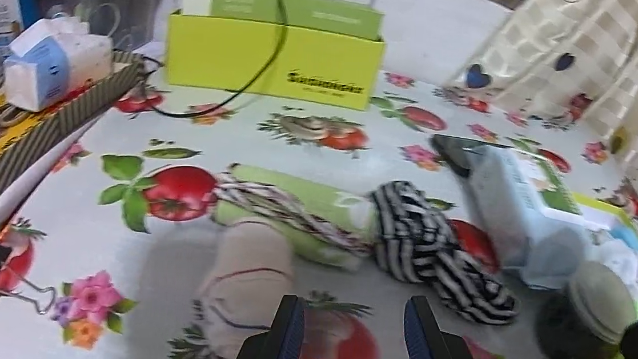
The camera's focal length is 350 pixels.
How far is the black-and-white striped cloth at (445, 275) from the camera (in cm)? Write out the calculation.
Real size: about 12.0 cm
Opposite edges: (376, 206), (494, 324)
Size in the image = sqrt((494 - 376)^2 + (324 - 206)^2) = 167 px
Depth = focal length * real size / size in the image = 350 * 12.0 / 167 = 25.1 cm
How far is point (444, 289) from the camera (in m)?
0.227
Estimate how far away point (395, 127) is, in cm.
43.5
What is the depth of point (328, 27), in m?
0.366
